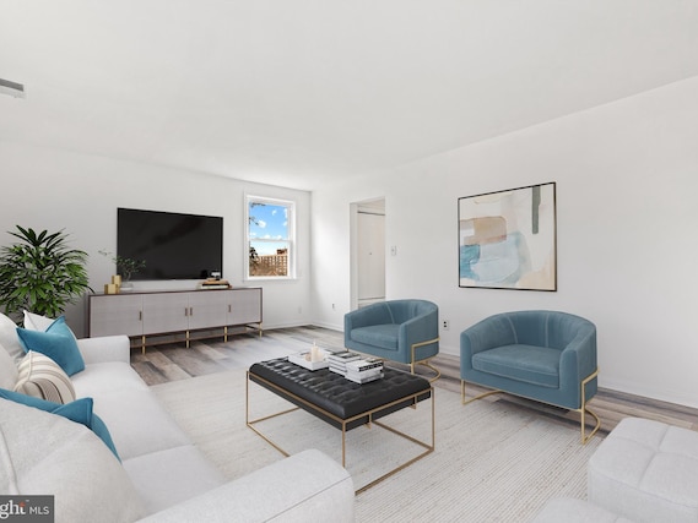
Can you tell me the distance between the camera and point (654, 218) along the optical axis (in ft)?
9.99

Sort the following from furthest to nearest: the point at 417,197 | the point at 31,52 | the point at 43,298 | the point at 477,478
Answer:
the point at 417,197
the point at 43,298
the point at 31,52
the point at 477,478

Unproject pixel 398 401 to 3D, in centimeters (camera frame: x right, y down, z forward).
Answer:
(28, 79, 210)

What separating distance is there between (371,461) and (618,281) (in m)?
2.71

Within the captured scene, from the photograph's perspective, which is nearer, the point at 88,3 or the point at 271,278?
the point at 88,3

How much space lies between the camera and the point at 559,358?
8.29 ft

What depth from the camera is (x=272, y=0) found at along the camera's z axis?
2081 millimetres

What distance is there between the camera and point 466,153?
14.7 feet

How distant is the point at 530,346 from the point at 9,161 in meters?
5.94

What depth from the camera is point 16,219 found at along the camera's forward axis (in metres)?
4.47

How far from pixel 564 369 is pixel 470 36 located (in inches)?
88.7

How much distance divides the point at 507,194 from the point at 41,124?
4.92 m

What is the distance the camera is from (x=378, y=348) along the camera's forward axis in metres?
3.84

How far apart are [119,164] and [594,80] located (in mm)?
5496

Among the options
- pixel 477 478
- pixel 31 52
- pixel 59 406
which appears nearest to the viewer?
pixel 59 406

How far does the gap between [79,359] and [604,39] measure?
402 cm

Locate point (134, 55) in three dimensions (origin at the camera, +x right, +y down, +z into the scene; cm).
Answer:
(-147, -142, 262)

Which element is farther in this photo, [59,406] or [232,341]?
[232,341]

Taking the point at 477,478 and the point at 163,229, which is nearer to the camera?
the point at 477,478

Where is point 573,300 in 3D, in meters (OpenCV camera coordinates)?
(2.18, 0.38, 3.53)

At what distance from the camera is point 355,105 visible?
339 centimetres

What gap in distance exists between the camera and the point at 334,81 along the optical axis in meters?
2.95

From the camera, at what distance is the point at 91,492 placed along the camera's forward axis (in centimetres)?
79
